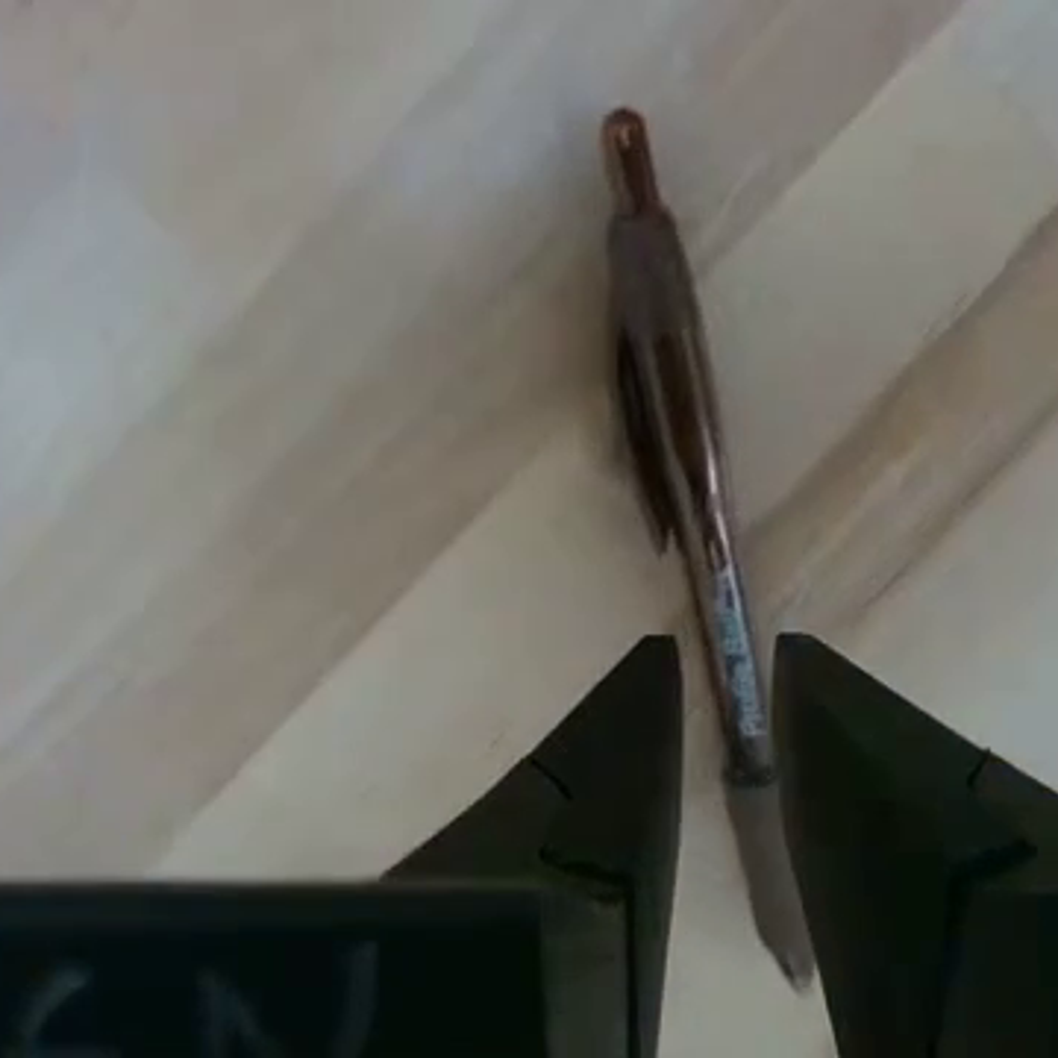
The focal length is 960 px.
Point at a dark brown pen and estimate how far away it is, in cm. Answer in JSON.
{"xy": [665, 377], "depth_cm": 13.0}
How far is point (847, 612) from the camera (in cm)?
14.8
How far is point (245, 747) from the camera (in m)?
0.14
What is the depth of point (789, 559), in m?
0.14
